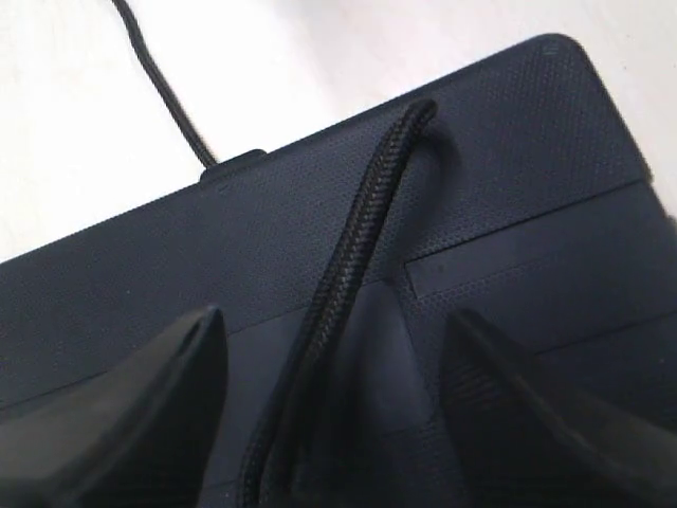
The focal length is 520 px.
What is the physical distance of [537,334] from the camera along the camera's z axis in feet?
0.480

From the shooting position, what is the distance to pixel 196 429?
0.330 feet

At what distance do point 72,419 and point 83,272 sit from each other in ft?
0.478

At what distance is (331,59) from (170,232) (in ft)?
0.420

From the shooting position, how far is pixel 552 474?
66 mm

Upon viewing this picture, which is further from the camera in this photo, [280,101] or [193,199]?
[280,101]

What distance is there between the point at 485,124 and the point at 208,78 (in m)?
0.178

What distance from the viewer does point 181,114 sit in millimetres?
287

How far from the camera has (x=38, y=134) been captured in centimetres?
33.0

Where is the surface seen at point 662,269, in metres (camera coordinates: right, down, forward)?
(0.088, 0.011, 0.142)

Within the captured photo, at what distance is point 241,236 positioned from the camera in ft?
0.601

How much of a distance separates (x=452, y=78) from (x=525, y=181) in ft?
0.143

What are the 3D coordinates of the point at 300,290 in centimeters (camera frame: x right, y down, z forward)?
(-1.2, 2.0, 17.1)

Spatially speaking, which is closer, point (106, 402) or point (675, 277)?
point (106, 402)

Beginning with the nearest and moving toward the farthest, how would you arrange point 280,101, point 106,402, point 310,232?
point 106,402, point 310,232, point 280,101

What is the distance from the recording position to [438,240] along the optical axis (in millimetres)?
162

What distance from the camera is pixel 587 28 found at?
224mm
